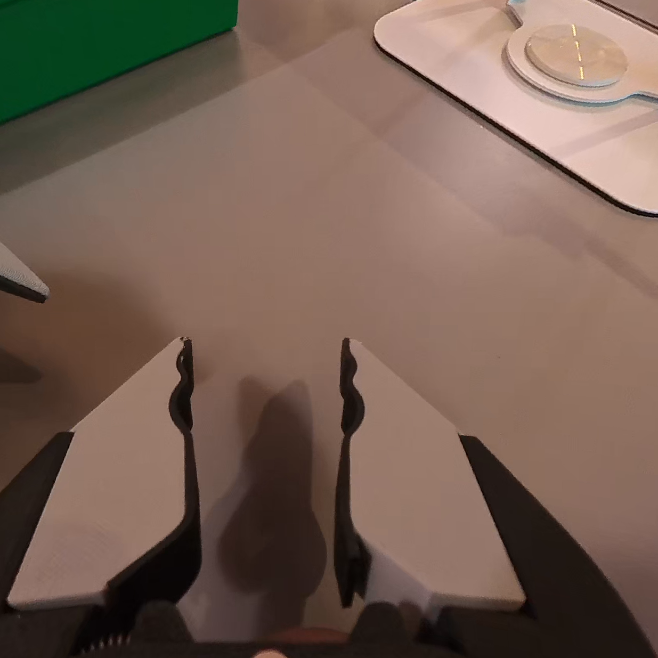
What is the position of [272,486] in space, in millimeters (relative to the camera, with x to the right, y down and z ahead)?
(-22, 61, 154)

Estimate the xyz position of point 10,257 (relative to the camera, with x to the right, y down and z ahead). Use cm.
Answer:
(-9.0, -1.9, 11.2)

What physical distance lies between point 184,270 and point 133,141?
0.10 metres

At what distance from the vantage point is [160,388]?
3.96 inches

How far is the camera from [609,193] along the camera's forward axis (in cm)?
27.0

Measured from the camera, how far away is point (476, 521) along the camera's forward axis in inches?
2.92

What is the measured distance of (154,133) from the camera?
0.815 ft

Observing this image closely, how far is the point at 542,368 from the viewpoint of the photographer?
20.4cm

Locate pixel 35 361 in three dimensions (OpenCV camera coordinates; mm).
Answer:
(-123, 14, 164)

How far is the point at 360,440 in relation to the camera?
0.09 m

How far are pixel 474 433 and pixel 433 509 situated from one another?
0.371 ft

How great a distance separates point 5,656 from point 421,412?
0.285 feet

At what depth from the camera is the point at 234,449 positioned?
0.16 metres

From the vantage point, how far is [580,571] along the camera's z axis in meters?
0.07

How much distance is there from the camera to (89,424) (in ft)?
0.28

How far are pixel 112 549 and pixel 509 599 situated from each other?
0.06 m
